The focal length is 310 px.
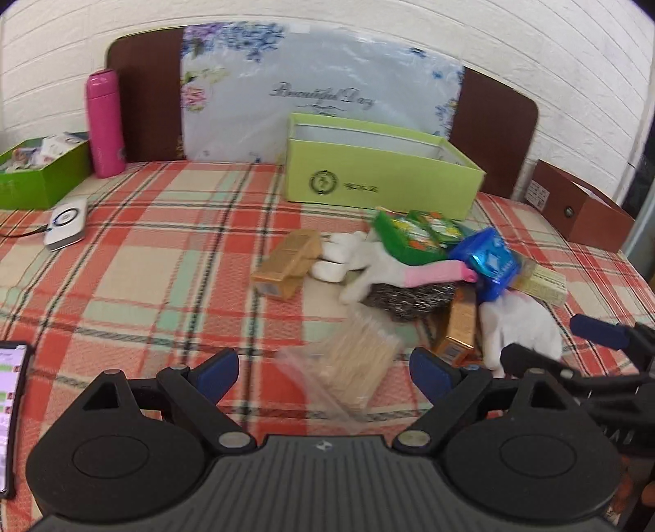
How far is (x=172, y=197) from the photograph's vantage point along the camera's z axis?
14.70 inches

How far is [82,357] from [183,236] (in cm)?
17.8

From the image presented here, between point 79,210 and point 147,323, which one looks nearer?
point 147,323

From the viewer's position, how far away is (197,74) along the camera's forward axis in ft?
1.281

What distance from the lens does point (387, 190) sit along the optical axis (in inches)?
15.47

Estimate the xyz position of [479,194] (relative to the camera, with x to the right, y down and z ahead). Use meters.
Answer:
(0.312, -0.163, 0.534)

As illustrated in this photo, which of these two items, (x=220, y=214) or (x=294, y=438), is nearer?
(x=294, y=438)

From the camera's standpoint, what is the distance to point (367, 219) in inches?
15.37

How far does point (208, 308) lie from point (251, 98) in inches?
14.74

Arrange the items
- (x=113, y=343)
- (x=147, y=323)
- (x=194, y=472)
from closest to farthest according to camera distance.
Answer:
1. (x=194, y=472)
2. (x=113, y=343)
3. (x=147, y=323)

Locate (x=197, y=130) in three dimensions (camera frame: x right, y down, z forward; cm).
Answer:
(-22.2, -25.8, 46.0)

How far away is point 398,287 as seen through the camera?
0.816 ft

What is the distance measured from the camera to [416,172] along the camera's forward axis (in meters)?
0.375

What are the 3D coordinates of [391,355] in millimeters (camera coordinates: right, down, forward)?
(55, 63, 237)

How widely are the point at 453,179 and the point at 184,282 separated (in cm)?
36.4

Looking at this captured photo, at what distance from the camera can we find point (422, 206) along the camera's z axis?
0.415 m

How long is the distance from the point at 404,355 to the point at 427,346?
2.7 cm

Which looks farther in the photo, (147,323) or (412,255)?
(412,255)

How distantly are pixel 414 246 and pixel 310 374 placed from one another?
0.464ft

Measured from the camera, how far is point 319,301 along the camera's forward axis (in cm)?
27.6

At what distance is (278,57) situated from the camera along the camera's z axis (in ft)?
1.291

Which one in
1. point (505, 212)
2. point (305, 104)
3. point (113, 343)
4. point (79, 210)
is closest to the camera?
point (113, 343)

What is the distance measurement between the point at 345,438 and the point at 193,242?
0.298 meters
